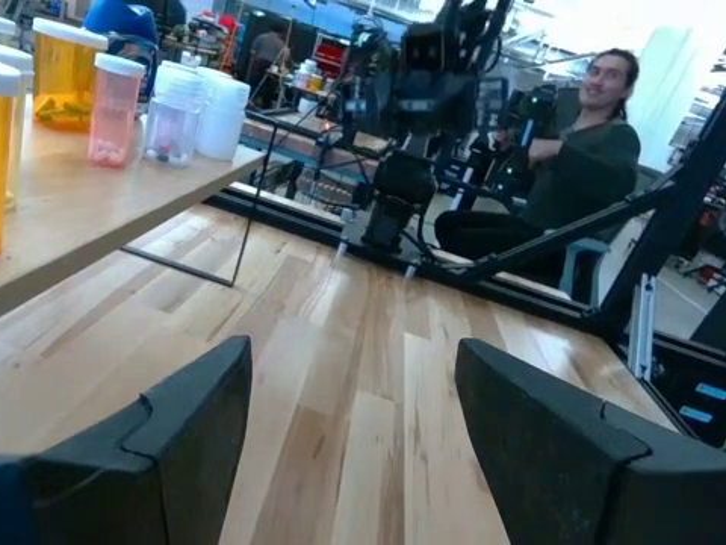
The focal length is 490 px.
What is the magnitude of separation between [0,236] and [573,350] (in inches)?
26.82

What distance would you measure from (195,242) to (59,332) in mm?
254

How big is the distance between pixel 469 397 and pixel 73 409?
0.29 meters

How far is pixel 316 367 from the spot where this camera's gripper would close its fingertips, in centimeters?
33.9

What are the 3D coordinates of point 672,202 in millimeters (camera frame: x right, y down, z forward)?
(417, -95, 700)

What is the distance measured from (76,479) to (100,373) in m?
0.34

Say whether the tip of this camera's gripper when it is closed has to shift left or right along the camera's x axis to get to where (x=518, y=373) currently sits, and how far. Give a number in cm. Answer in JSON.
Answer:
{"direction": "right", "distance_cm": 2.7}

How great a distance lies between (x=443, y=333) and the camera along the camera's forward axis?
23.57 inches

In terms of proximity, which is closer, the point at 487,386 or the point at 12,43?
the point at 487,386

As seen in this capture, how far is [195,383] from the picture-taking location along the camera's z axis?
7.6 centimetres

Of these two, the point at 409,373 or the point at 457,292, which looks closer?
the point at 409,373

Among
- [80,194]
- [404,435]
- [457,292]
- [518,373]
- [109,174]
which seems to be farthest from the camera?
[457,292]

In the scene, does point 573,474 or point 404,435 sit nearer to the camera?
point 573,474

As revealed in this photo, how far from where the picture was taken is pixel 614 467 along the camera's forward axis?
64 mm

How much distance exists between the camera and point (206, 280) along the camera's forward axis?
518 millimetres

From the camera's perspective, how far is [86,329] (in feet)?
1.22

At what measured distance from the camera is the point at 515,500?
0.09 m

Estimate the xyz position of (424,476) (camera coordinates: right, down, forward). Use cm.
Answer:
(4.4, 14.8, 36.0)

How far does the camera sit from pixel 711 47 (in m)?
3.35

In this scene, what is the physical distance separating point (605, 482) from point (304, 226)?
703 millimetres

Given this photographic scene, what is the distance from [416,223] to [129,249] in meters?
0.42

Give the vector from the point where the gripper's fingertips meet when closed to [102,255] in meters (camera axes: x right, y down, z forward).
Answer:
(-0.115, -0.028, 0.096)

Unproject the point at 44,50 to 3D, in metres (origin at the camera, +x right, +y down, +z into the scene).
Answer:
(-0.208, -0.145, 0.301)

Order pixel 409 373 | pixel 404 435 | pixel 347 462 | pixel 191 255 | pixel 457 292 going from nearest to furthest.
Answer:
pixel 347 462 < pixel 404 435 < pixel 409 373 < pixel 191 255 < pixel 457 292

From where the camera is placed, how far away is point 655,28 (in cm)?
342.3

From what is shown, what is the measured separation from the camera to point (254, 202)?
0.77 metres

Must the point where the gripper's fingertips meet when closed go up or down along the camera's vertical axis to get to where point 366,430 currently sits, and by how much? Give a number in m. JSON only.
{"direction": "down", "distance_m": 0.104}
